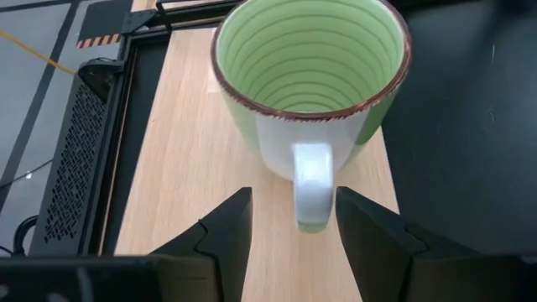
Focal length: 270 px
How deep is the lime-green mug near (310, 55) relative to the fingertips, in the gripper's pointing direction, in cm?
7.2 cm
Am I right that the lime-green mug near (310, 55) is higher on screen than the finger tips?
yes
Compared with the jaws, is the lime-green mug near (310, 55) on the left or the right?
right
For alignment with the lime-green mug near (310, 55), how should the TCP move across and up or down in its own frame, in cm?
right: 1.3 cm; up: 5.5 cm
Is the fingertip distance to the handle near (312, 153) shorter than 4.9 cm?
yes
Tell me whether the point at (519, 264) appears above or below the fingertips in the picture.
below
